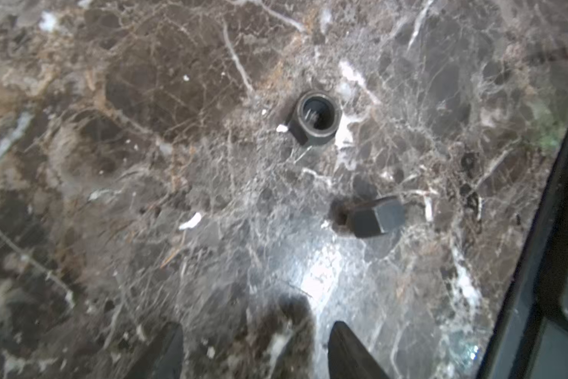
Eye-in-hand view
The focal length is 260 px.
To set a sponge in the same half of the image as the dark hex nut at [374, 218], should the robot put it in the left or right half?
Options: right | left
right
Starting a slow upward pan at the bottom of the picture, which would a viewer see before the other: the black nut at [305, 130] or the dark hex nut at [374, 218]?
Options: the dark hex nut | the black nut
the dark hex nut
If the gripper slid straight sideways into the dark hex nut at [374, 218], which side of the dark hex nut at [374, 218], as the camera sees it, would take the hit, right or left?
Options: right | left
left
